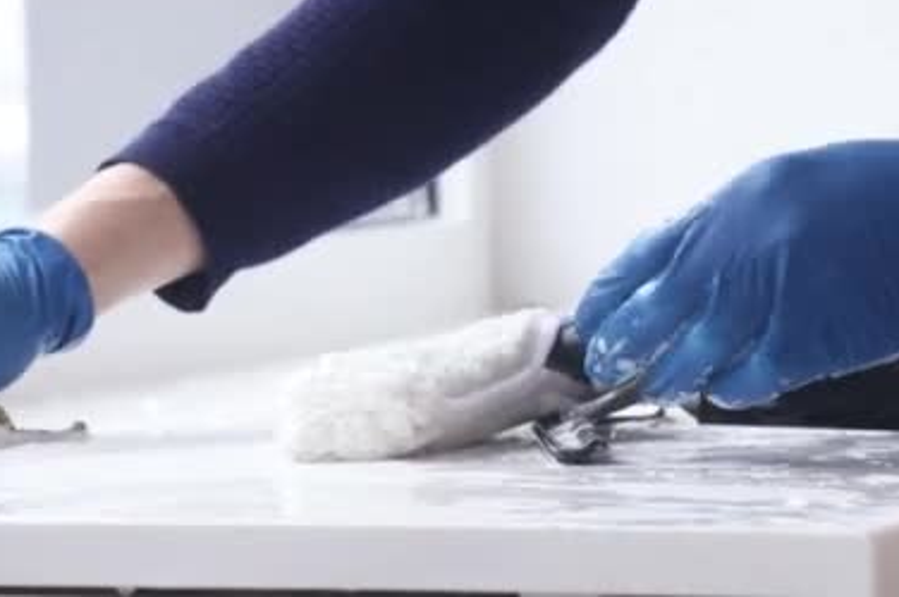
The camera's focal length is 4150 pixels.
Q1. What's the distance from my viewpoint to the glove cuff at pixel (x=51, y=285)? Give it in metres. Reply in plain English.
A1. The camera is separated from the glove cuff at pixel (x=51, y=285) by 2.0 m.

Q2. distance from the glove cuff at pixel (x=51, y=285) to the point at (x=627, y=361)? Give it in metres. Reply in plain English.
A2. The Euclidean distance from the glove cuff at pixel (x=51, y=285) to the point at (x=627, y=361) measures 0.3 m.

Q3. Quick one: depth of the point at (x=845, y=163)? Give it in metres. Reply in plain English.
A3. The distance from the camera to the point at (x=845, y=163) is 1.9 m.

Q4. please estimate depth for the point at (x=302, y=144)
Give it in metres. Reply in plain English.
A4. The depth of the point at (x=302, y=144) is 2.0 m.

Q5. The point at (x=627, y=361) is how far from the camera? Give it in metres. Reply in plain English.
A5. The distance from the camera to the point at (x=627, y=361) is 1.9 m.

